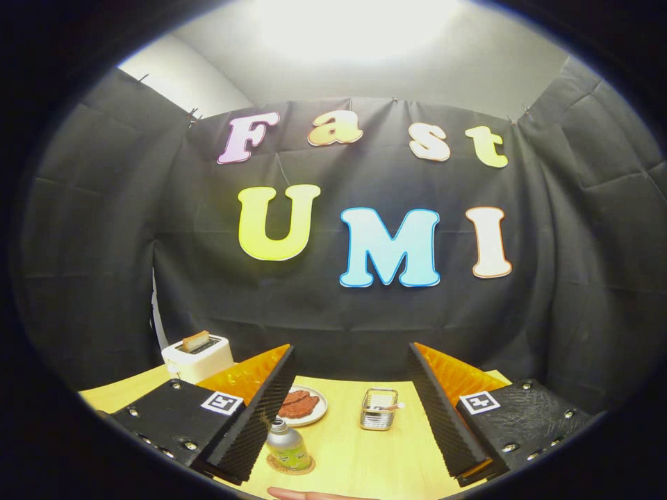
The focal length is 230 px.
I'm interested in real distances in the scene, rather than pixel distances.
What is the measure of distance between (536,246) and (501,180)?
0.34 m

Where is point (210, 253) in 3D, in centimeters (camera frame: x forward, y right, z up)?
(81.2, -48.7, -1.2)

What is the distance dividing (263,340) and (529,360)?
3.501 ft

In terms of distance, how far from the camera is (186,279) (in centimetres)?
81.7

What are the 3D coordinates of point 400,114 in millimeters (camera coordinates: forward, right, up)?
(794, 273, 680)

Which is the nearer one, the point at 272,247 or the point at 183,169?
the point at 272,247

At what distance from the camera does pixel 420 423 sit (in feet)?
1.13

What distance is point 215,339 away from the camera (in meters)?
0.56

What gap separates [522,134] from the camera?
2.178 ft

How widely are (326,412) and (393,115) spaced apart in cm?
121.7

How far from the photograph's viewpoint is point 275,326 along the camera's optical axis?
0.73m

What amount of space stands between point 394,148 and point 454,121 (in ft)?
1.20

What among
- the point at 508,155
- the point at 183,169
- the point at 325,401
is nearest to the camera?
the point at 325,401

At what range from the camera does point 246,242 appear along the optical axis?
79.0 centimetres

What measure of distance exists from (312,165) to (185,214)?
61.3cm

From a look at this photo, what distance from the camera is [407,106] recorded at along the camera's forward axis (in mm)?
797

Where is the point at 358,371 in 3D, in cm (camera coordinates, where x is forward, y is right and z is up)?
(66.8, 7.8, -47.5)

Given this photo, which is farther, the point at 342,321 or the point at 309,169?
the point at 309,169

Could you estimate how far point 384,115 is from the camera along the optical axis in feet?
2.63

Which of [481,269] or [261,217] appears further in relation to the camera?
[261,217]

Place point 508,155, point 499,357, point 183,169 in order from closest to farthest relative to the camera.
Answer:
1. point 499,357
2. point 508,155
3. point 183,169

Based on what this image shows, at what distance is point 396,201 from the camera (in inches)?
29.01

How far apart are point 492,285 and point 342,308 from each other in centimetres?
53.2
